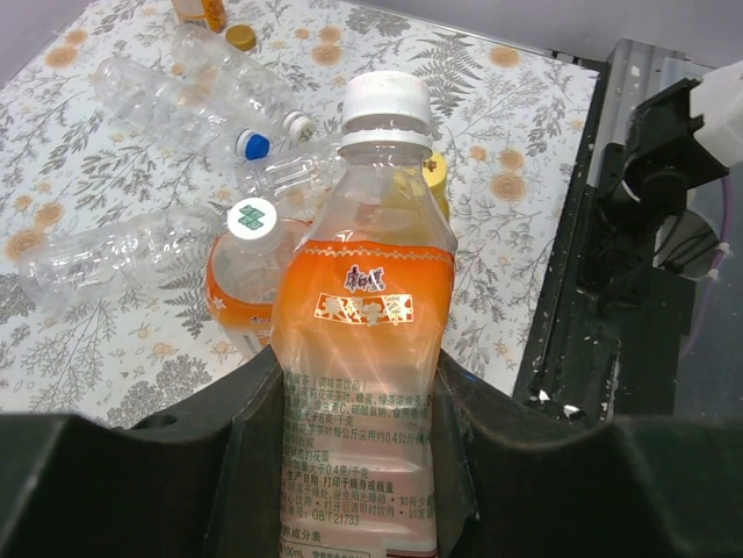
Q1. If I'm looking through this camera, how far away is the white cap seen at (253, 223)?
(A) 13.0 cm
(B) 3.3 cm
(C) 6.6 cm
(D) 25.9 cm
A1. (D) 25.9 cm

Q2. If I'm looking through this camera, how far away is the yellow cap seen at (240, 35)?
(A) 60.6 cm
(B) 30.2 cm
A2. (A) 60.6 cm

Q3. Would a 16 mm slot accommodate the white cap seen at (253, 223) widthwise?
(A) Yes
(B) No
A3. (B) No

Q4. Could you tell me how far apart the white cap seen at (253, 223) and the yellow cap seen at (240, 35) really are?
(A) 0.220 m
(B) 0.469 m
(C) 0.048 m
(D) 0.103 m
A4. (B) 0.469 m

